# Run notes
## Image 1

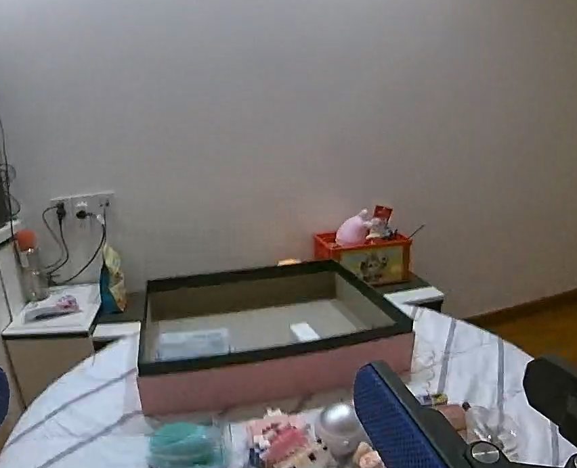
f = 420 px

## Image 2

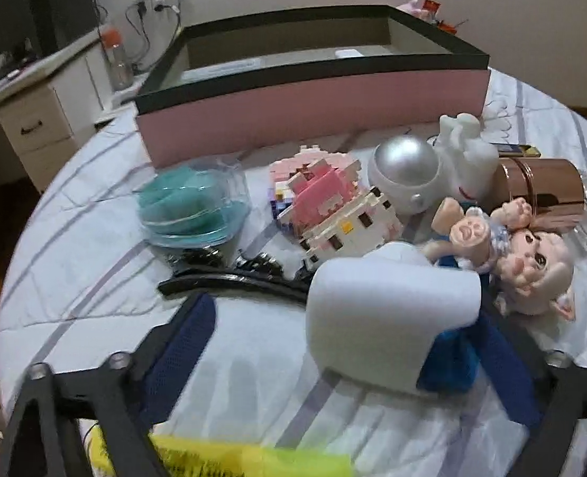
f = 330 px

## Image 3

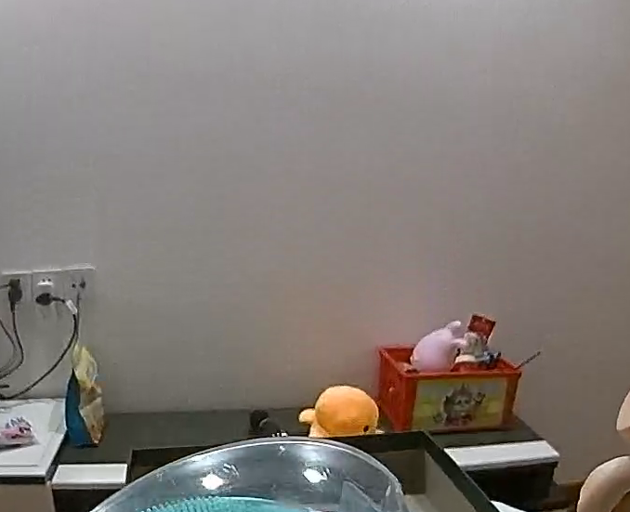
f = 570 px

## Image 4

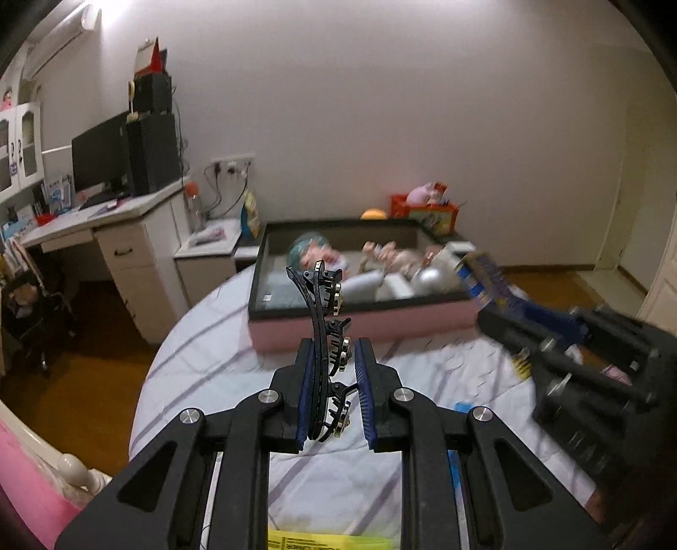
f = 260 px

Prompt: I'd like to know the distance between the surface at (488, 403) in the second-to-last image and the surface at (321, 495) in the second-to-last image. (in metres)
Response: The estimated distance from the surface at (321, 495) in the second-to-last image to the surface at (488, 403) in the second-to-last image is 1.37 metres.

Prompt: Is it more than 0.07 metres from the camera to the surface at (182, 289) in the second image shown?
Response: yes

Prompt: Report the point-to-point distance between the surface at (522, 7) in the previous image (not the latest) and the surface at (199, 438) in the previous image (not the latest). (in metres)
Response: Measured point to point, the surface at (522, 7) in the previous image (not the latest) and the surface at (199, 438) in the previous image (not the latest) are 1.48 metres apart.

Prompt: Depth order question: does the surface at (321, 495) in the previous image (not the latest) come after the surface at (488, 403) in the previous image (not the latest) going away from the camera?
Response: no

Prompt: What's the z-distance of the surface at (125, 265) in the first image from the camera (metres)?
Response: The surface at (125, 265) in the first image has a depth from the camera of 1.47 metres.

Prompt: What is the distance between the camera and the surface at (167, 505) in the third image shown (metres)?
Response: From the lens, the surface at (167, 505) in the third image shown is about 0.10 metres away.

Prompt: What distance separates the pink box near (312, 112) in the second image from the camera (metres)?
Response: The camera is separated from the pink box near (312, 112) in the second image by 0.22 metres.

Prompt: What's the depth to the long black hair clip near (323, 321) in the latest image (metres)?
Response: The camera is separated from the long black hair clip near (323, 321) in the latest image by 0.12 metres.

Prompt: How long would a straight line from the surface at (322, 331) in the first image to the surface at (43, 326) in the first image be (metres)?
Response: Going straight from the surface at (322, 331) in the first image to the surface at (43, 326) in the first image covers 1.00 metres.

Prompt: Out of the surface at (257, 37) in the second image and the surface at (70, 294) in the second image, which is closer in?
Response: Between the surface at (257, 37) in the second image and the surface at (70, 294) in the second image, the one that comes first in depth is the surface at (70, 294) in the second image.

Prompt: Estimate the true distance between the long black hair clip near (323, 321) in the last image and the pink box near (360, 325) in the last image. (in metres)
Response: The 3D distance between the long black hair clip near (323, 321) in the last image and the pink box near (360, 325) in the last image comes to 0.15 metres.

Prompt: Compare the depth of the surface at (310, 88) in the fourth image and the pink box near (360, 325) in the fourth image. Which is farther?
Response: Given the surface at (310, 88) in the fourth image and the pink box near (360, 325) in the fourth image, the farther one from the lens is the surface at (310, 88) in the fourth image.

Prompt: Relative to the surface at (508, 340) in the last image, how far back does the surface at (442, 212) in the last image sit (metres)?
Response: The extra depth of the surface at (442, 212) in the last image over the surface at (508, 340) in the last image is 1.13 metres.

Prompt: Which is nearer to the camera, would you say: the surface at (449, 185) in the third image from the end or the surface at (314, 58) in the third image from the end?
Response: Checking the surface at (449, 185) in the third image from the end against the surface at (314, 58) in the third image from the end, the one with less depth is the surface at (449, 185) in the third image from the end.

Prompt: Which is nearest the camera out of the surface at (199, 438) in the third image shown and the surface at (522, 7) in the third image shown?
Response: Comparing the surface at (199, 438) in the third image shown and the surface at (522, 7) in the third image shown, the smaller distance from the camera belongs to the surface at (199, 438) in the third image shown.

